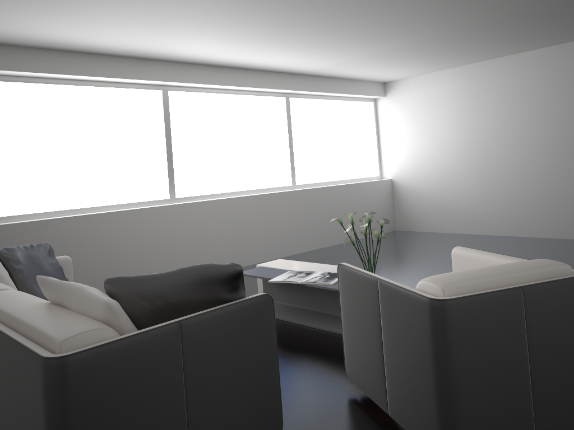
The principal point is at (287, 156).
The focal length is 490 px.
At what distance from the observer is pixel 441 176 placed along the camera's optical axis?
7637 millimetres

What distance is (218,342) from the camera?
1.88 meters

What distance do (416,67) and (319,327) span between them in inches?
185

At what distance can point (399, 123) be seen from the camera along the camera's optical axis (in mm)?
8165

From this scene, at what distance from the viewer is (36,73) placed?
15.4 ft

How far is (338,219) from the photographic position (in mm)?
3821

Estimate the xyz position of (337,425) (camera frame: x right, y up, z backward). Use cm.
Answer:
(23, -122, -223)

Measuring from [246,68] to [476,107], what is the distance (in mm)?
3409

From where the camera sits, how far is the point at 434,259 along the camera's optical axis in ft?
18.7

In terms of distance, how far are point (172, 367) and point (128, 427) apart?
222 millimetres

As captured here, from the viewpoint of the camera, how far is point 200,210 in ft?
19.0

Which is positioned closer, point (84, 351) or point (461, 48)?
point (84, 351)

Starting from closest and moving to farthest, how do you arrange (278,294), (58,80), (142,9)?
1. (142,9)
2. (278,294)
3. (58,80)

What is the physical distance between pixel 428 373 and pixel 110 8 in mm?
3324

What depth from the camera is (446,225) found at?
7602mm

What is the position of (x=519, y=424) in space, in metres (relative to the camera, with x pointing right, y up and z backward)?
(0.87, -1.00, -1.84)

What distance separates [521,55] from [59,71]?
5728 mm

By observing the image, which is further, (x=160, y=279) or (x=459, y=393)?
(x=160, y=279)

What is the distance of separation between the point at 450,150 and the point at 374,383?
573 centimetres

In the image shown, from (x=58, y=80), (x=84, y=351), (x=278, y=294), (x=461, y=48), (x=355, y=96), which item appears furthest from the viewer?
(x=355, y=96)

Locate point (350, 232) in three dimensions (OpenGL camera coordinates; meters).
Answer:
(0.96, -1.17, -7.51)

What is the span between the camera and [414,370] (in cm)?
193

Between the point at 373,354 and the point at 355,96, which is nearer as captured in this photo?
the point at 373,354
